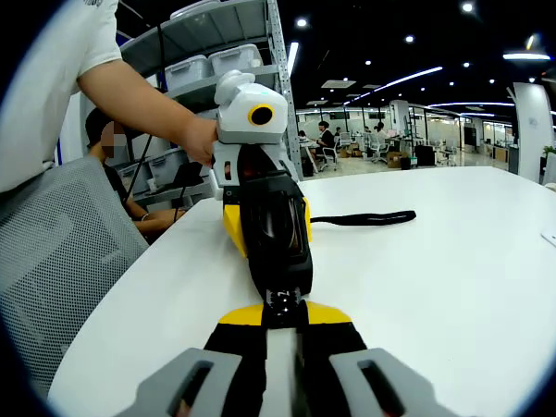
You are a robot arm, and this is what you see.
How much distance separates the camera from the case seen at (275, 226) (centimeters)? In camera coordinates, the case seen at (275, 226) has a depth of 12.5 centimeters.
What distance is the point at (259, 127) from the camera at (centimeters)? The distance from the camera to the point at (259, 127) is 19.8 centimeters.
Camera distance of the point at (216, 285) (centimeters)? The point at (216, 285) sits 16.1 centimeters from the camera.
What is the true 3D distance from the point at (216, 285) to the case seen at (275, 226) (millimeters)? The distance of the point at (216, 285) from the case seen at (275, 226) is about 87 millimeters.
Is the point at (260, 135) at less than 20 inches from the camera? yes
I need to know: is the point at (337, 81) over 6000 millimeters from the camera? no
